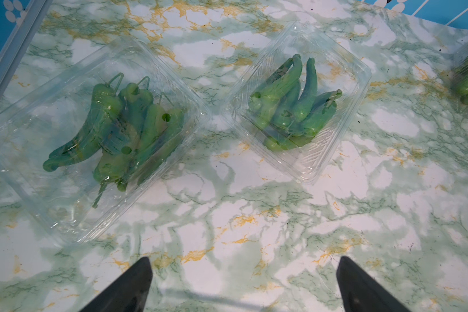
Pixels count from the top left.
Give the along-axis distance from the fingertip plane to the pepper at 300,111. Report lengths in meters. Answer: About 0.169 m.
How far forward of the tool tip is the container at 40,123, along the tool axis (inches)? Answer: Close to 6.4 in.
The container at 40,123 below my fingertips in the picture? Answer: No.
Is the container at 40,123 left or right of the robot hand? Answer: left
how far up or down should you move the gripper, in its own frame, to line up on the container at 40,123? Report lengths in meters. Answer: The gripper should go 0.021 m up.
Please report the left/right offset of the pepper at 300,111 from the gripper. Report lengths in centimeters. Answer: Best guess: 7.3 cm to the right.
